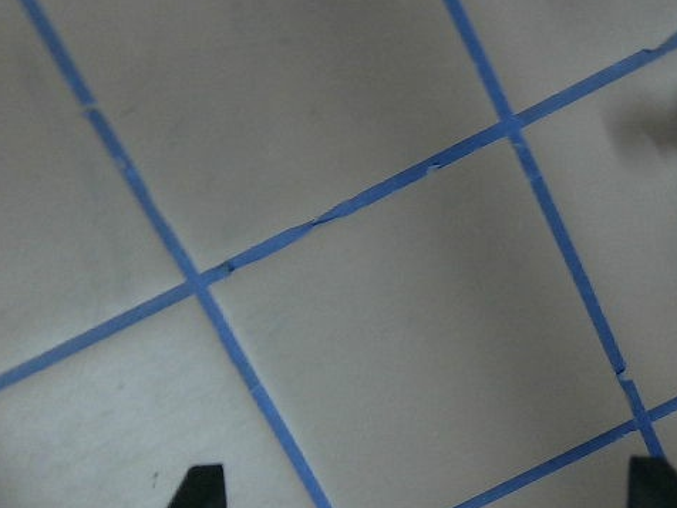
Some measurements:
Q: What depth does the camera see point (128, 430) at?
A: 47 centimetres from the camera.
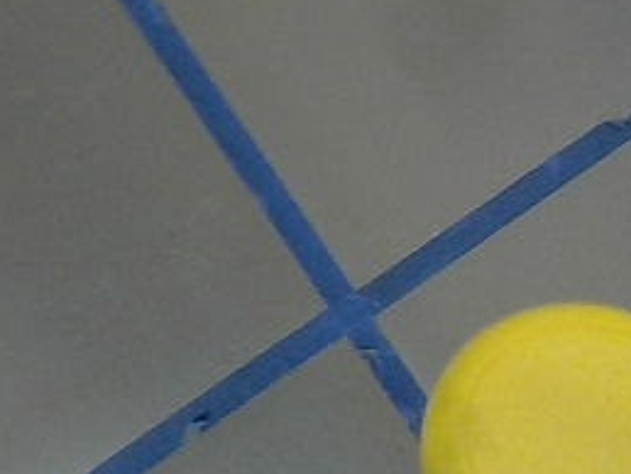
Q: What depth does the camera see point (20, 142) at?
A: 37 centimetres from the camera.
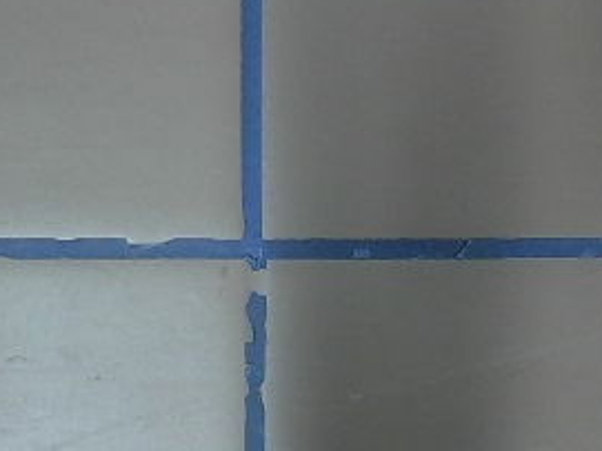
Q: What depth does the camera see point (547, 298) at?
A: 52 centimetres from the camera.
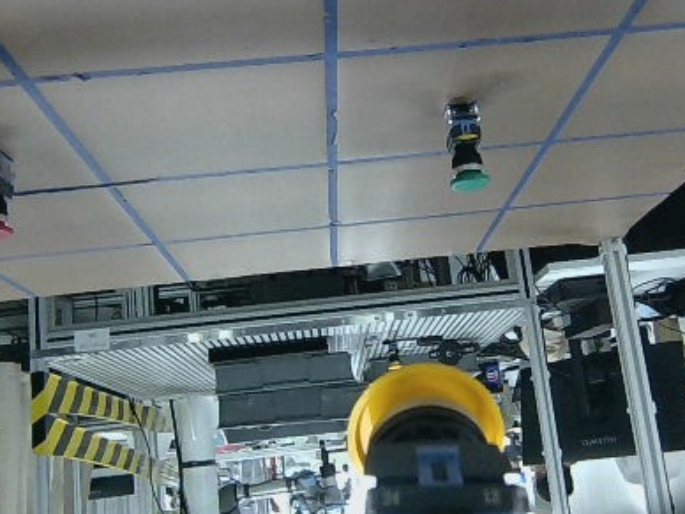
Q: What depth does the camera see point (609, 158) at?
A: 97 centimetres from the camera.
